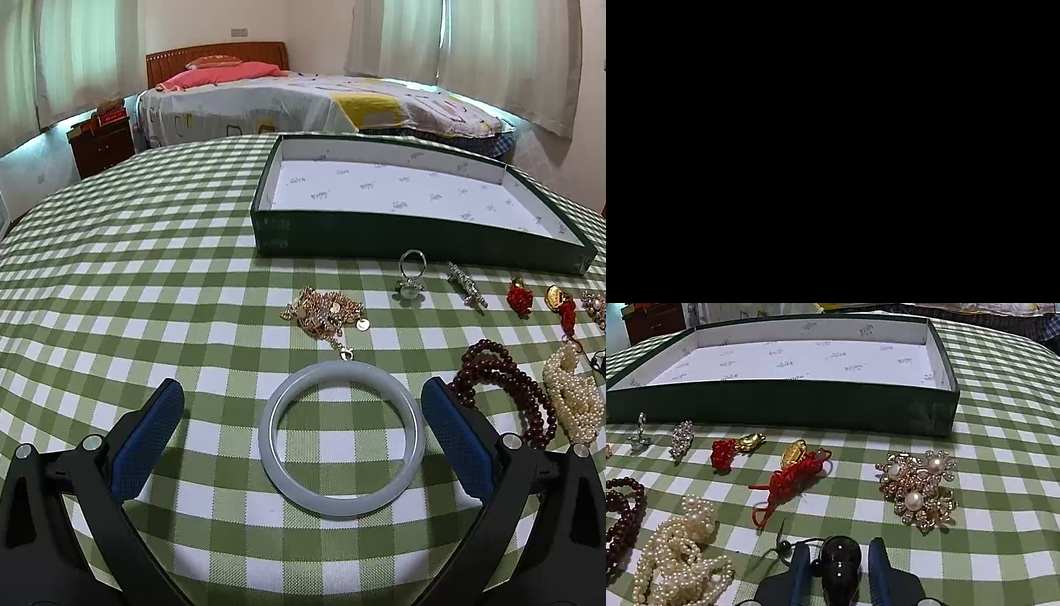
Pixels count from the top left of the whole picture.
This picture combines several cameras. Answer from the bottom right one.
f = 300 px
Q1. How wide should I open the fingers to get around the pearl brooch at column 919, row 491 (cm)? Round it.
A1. 4 cm

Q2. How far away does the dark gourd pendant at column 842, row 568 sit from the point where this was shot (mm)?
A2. 114 mm

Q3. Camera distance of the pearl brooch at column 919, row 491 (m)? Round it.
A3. 0.14 m

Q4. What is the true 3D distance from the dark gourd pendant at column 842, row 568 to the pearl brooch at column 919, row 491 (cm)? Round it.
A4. 6 cm

